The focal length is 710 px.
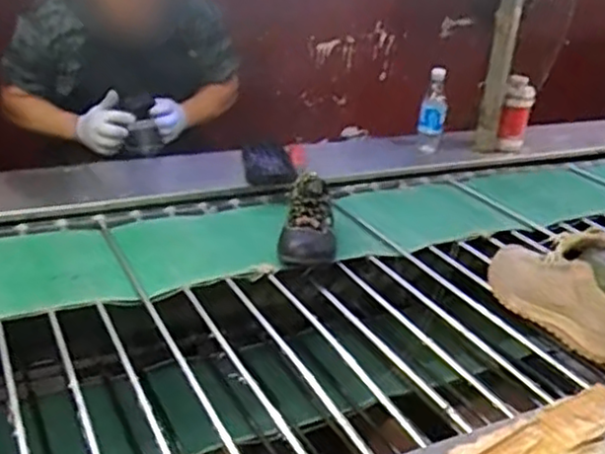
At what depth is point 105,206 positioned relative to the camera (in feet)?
4.309

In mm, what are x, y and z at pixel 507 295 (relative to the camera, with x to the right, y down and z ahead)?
(329, 110, 1130)

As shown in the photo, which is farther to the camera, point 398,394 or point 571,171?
point 571,171

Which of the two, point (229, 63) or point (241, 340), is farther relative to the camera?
point (229, 63)

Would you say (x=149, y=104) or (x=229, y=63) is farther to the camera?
(x=229, y=63)

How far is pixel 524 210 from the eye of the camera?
1.773m

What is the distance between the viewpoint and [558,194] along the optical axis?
180.5cm

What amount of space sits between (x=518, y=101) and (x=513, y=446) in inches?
47.51

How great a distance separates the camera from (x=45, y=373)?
1331 mm

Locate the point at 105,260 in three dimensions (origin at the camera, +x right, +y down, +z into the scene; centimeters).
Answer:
(-34.6, 5.8, 124.5)

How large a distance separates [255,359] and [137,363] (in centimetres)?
24.4

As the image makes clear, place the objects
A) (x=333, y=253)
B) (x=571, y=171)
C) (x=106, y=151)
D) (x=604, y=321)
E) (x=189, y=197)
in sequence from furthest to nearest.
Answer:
(x=571, y=171)
(x=106, y=151)
(x=189, y=197)
(x=333, y=253)
(x=604, y=321)

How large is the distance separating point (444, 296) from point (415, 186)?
269 mm

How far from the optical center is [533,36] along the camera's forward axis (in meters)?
1.914

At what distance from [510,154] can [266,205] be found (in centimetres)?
75.9

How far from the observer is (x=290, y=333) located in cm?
156.3

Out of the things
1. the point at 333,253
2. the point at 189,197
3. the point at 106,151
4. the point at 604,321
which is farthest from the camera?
the point at 106,151

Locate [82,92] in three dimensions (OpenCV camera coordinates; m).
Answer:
(-0.533, -0.326, 1.718)

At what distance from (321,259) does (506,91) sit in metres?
0.825

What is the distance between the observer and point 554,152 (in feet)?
6.259

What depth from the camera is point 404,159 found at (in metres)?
1.728

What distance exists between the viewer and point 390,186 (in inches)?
65.10

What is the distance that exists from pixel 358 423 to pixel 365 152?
66.5 centimetres
